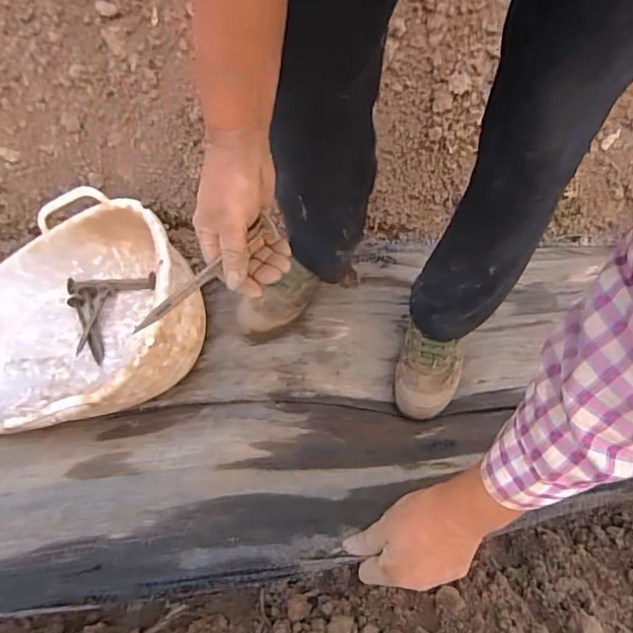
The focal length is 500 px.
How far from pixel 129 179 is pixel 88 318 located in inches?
10.69

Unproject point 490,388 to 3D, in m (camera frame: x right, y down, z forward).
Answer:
(0.294, 0.124, 0.817)

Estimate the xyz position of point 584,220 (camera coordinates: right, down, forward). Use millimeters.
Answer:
(504, -174, 944)

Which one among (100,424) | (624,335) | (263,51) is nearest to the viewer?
(624,335)

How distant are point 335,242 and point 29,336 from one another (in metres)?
0.578

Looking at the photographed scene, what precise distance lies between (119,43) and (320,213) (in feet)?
1.761

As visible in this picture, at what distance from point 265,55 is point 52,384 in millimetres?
678

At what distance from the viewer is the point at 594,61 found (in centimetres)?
42.1

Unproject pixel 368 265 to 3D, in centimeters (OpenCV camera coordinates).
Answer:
(10.0, -8.7, 94.4)

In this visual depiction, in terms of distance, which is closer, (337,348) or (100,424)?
(100,424)

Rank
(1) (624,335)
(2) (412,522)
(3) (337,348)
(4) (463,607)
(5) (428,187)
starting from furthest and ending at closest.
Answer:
(5) (428,187) → (3) (337,348) → (4) (463,607) → (2) (412,522) → (1) (624,335)

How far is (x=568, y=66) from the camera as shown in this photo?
0.432 metres

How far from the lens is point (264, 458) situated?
1.994 feet

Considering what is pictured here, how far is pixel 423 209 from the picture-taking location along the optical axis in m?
0.960

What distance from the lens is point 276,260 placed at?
0.471 m

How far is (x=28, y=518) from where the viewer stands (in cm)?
54.3

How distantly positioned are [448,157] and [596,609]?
0.746 metres

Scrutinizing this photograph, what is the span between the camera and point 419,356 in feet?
2.596

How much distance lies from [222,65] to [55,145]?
2.378 ft

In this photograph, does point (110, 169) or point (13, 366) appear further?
point (110, 169)

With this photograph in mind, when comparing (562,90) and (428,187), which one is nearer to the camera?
(562,90)

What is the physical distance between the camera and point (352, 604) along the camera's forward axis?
486 millimetres

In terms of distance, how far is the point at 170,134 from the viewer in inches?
37.67
